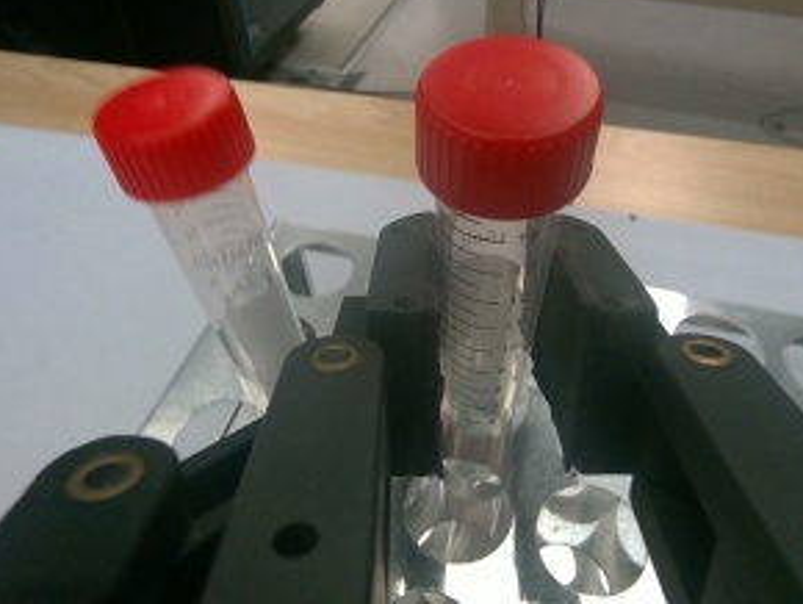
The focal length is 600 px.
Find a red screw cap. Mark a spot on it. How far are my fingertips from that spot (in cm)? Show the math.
Where the fingertips would meet: pixel (490, 306), depth ≈ 11.2 cm
Red screw cap: pixel (510, 92), depth ≈ 5.7 cm
Ahead = object depth - fingertip depth = 5.7 - 11.2 = -5.5 cm
Right of the fingertips ≈ -0.2 cm
Down from the fingertips ≈ -2.3 cm
Distance = √(ahead² + right² + down²) = √((-5.5)² + (-0.2)² + (-2.3)²) = 6.0 cm
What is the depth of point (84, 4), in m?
1.176
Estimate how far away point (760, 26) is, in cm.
196.5
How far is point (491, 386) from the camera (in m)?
0.089
